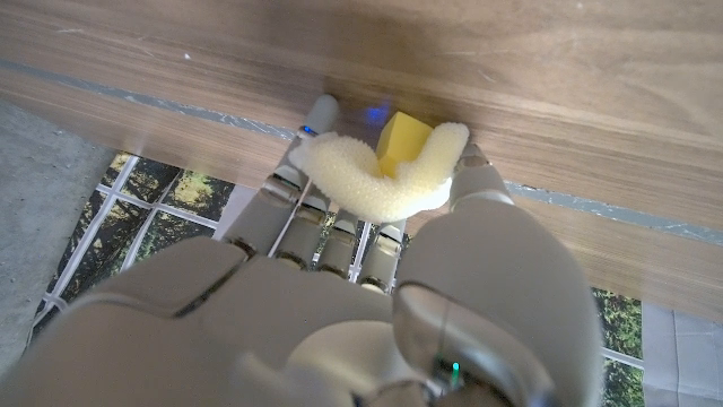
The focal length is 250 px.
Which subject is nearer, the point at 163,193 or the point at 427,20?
the point at 427,20

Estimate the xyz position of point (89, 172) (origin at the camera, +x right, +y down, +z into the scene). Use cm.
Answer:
(-54.7, -7.3, 49.6)

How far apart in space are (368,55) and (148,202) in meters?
0.611

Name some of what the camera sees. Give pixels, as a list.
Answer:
- pale yellow sponge (384,170)

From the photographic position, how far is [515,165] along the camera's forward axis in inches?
5.99

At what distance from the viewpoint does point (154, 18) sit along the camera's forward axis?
0.416 feet

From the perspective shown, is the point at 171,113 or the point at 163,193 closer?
the point at 171,113

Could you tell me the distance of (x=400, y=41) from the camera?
97 mm

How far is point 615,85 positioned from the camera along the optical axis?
89mm

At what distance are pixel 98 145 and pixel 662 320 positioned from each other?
40.90 inches

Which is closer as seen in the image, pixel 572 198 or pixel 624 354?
pixel 572 198

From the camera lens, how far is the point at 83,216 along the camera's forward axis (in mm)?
487

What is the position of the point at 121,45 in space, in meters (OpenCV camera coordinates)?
(-0.154, -0.097, 0.158)

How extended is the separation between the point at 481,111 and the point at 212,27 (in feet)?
0.437

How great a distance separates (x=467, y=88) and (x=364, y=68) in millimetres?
47

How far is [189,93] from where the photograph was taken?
0.189 meters

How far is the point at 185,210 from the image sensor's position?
0.476 metres

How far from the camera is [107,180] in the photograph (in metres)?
0.501
